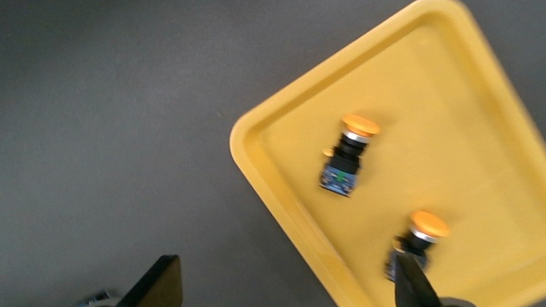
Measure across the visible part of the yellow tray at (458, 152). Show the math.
Actual span ≈ 27.0 cm
Edge pixels: (301, 252), (531, 121)
Span in pixels = √((531 - 301)² + (252 - 121)²) = 265 px
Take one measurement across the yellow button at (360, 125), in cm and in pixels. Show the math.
Actual span ≈ 3.8 cm
Edge pixels: (342, 118), (378, 133)
Span in pixels = √((378 - 342)² + (133 - 118)²) = 39 px
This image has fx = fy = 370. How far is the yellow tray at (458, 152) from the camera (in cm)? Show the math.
Depth = focal length · actual span / span in pixels = 370 · 27.0 / 265 = 37.7 cm
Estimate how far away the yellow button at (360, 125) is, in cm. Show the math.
Depth = focal length · actual span / span in pixels = 370 · 3.8 / 39 = 36.1 cm
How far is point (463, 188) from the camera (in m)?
0.397
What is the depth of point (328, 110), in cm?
38.9
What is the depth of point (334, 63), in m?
0.353
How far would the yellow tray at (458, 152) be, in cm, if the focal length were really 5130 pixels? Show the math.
Depth = focal length · actual span / span in pixels = 5130 · 27.0 / 265 = 522.7 cm
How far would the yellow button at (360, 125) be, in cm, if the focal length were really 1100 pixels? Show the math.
Depth = focal length · actual span / span in pixels = 1100 · 3.8 / 39 = 107.2 cm
